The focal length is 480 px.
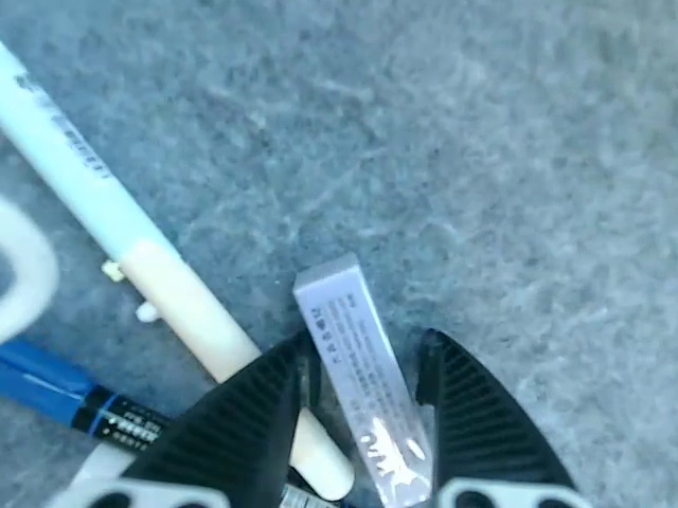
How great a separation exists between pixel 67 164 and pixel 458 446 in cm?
10.0

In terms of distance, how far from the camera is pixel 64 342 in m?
0.120

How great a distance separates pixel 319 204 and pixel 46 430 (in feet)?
0.303

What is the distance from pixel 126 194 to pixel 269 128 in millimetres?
36

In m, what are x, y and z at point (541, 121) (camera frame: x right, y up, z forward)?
(0.044, 0.031, 0.111)

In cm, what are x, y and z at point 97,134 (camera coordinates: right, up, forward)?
(-5.8, 2.7, 10.9)

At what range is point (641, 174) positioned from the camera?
0.375ft

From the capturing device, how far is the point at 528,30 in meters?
0.106

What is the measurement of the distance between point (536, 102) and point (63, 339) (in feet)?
0.420

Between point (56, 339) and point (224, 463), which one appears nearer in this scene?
point (224, 463)

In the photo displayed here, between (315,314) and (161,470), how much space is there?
0.046 meters

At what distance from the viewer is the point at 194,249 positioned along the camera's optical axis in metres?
0.116

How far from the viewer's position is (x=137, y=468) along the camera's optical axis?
82mm

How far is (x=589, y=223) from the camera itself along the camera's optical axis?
11.7 centimetres

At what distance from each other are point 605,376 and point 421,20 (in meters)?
0.100

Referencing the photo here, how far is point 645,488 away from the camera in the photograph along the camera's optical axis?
0.436 feet

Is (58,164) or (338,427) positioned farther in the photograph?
(338,427)

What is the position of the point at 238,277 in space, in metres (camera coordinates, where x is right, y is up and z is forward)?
(-0.028, -0.006, 0.118)

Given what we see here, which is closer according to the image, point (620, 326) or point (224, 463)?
point (224, 463)

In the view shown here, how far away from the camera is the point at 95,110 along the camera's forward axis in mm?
108

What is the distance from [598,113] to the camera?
0.111m
